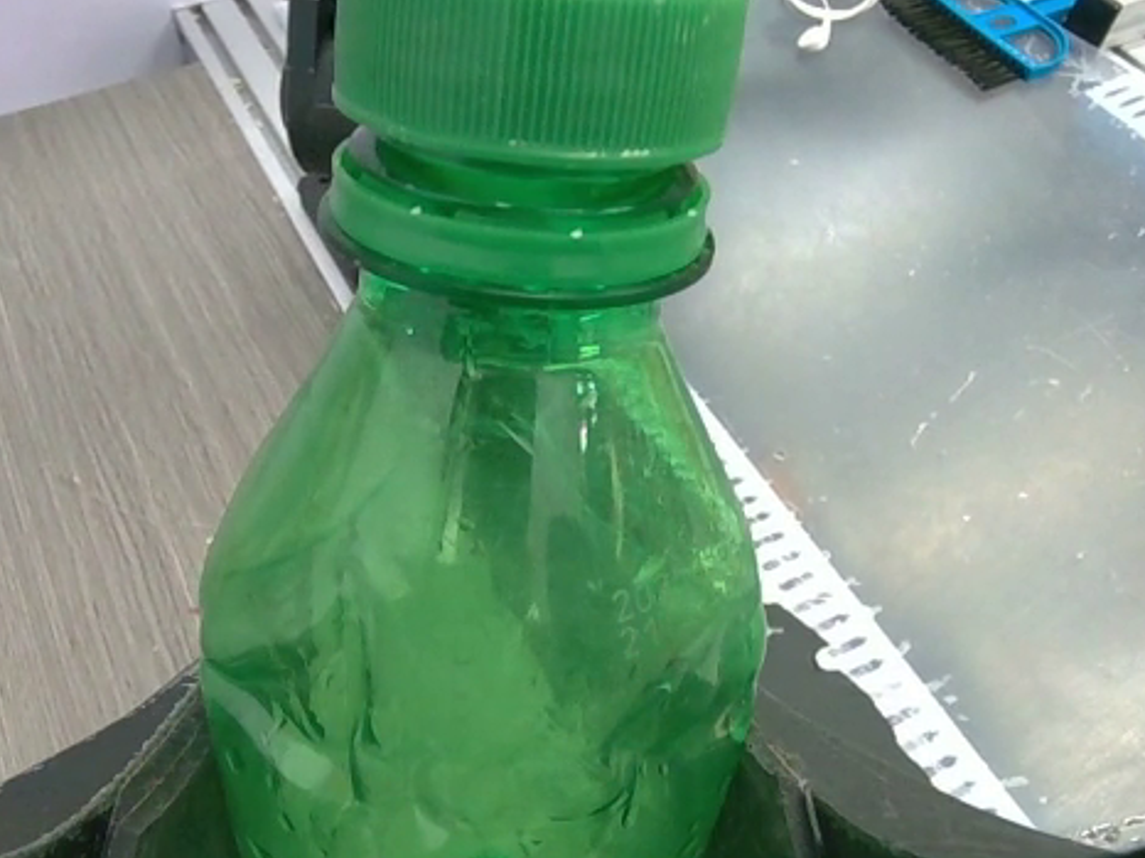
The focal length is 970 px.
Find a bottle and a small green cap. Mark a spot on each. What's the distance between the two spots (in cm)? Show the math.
Bottle: pixel (485, 633), depth ≈ 8.6 cm
Small green cap: pixel (568, 60), depth ≈ 6.6 cm
Difference in the image plane ≈ 4.1 cm
Depth difference = 8.6 - 6.6 = 2.0 cm
Distance = √(difference in the image plane² + depth difference²) = √(4.1² + 2.0²) = 4.6 cm
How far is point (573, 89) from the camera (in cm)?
6.7
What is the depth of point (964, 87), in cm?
57.1
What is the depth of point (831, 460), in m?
0.427
